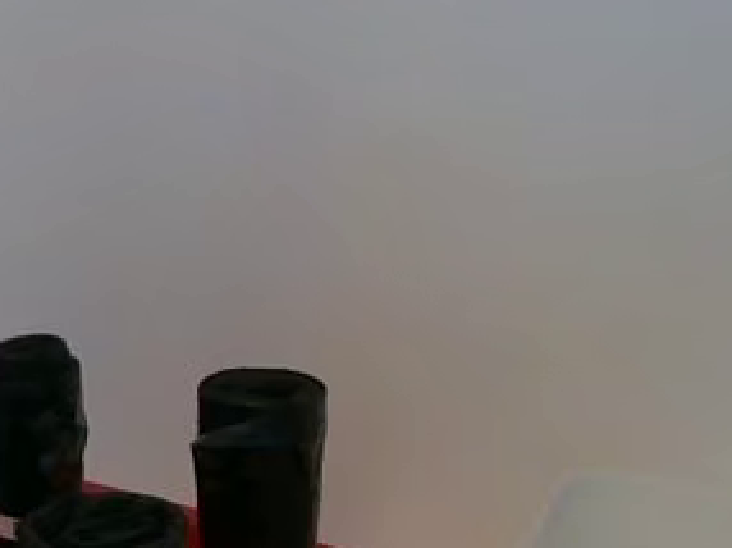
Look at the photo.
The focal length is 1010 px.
If I'm looking through this camera, how far away is point (525, 500)?
a: 100.2 cm
b: 50.0 cm
c: 200.8 cm
d: 25.0 cm
b
Between point (257, 57) and point (461, 254), what's the distance?
a: 27.0 cm
b: 13.4 cm
b
What's the depth of point (461, 254) in this frame?
a: 25.5 cm
b: 48.1 cm
b
